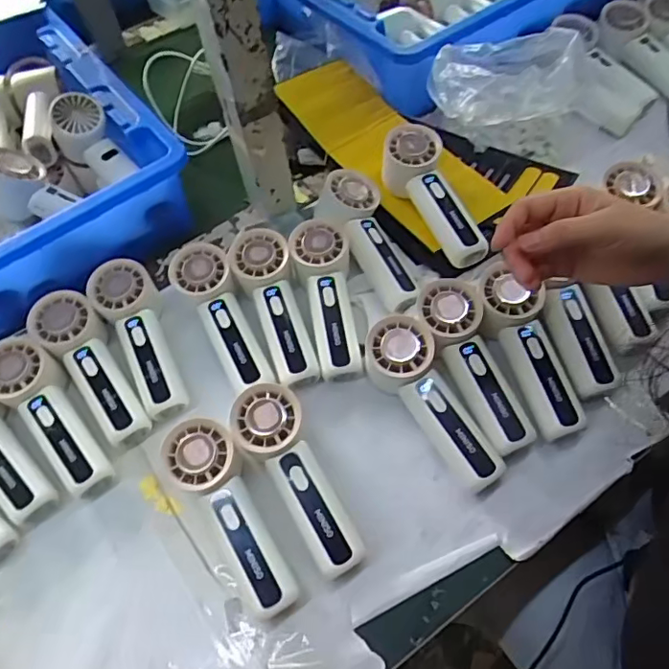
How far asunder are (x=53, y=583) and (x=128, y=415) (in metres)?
0.14

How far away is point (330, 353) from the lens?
1.621ft

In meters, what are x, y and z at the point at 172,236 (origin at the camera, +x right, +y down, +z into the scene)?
(-0.181, -0.109, 0.608)

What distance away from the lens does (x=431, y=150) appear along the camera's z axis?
576 mm

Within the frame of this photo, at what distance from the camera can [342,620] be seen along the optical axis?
0.41 metres

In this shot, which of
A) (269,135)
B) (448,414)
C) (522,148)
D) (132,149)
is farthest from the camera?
(522,148)

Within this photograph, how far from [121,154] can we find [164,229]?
9.5 centimetres

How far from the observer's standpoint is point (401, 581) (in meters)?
0.42

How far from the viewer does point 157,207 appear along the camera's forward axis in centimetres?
57.7

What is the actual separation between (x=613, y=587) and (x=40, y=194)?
715mm

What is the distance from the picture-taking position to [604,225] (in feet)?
1.24

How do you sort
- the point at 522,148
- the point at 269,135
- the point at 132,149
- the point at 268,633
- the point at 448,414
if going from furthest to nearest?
the point at 522,148, the point at 132,149, the point at 269,135, the point at 448,414, the point at 268,633

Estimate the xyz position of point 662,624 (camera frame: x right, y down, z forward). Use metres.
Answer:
(0.267, 0.235, 0.443)

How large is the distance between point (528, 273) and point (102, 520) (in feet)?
1.28

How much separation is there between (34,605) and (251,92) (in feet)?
1.49

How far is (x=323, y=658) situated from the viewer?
1.302 feet

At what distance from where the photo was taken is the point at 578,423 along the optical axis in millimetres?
459

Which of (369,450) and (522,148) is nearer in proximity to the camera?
(369,450)

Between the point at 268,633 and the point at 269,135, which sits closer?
the point at 268,633

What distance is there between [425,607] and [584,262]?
286 mm

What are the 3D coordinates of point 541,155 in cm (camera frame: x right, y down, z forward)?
(26.4, -22.8, 69.7)

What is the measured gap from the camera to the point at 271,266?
1.724ft

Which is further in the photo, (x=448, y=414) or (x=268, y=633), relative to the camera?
(x=448, y=414)
